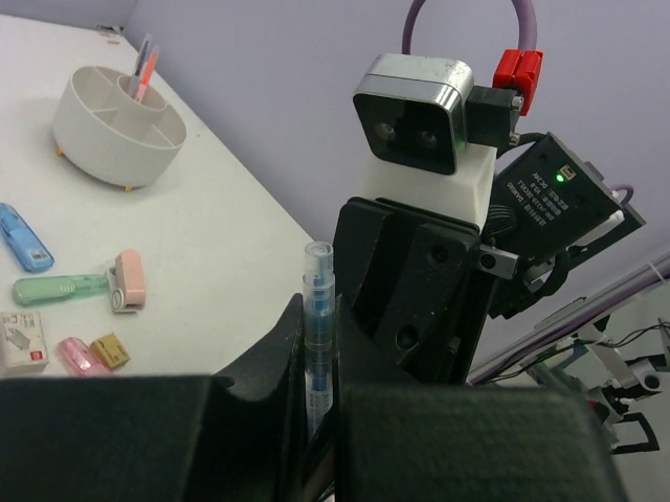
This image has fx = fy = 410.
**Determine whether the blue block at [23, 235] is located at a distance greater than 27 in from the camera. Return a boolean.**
false

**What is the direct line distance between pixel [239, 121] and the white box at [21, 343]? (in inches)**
about 24.0 in

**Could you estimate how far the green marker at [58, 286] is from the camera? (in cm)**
about 40.1 cm

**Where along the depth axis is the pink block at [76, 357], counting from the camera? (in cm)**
about 37.6 cm

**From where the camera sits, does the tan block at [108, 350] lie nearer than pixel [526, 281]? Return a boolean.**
false

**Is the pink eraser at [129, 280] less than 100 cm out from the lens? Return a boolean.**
true

